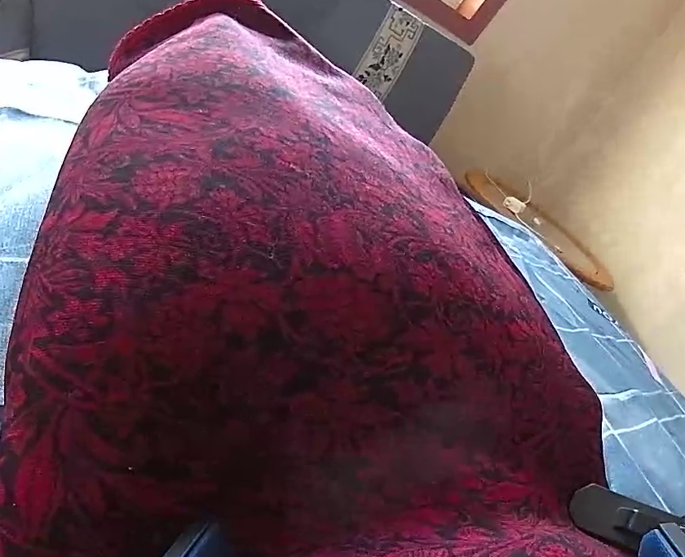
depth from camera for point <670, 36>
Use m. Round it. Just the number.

1.6

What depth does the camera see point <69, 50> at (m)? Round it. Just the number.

0.9

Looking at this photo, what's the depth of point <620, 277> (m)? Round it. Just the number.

1.6

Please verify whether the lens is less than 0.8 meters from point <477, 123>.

no

